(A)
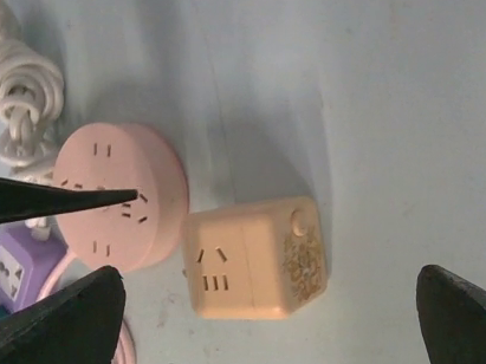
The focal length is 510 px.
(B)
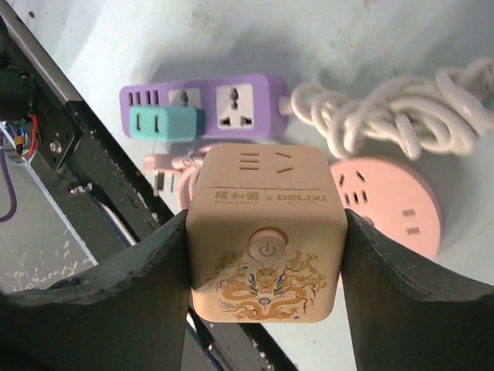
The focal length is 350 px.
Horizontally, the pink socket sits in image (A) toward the left.
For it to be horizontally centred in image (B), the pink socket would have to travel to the left.
